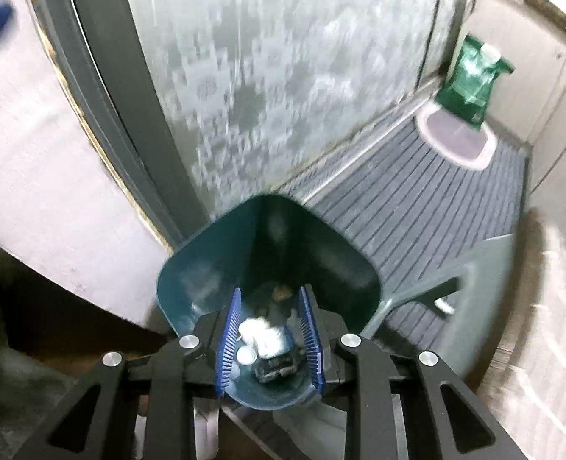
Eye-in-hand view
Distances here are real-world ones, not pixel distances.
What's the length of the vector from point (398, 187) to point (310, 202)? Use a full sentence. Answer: The actual distance between point (398, 187) and point (310, 202) is close to 29.4 cm.
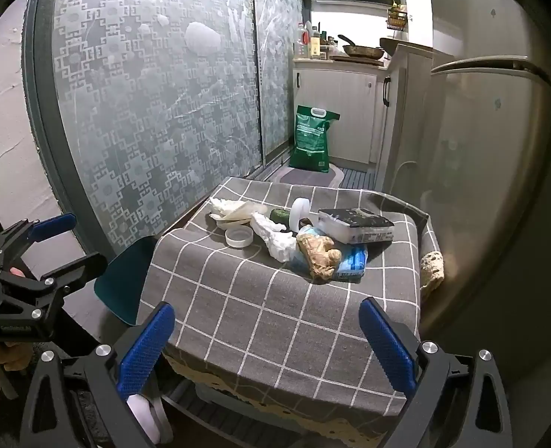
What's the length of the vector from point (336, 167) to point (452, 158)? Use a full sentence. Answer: The actual distance between point (336, 167) and point (452, 158) is close to 133.9 cm.
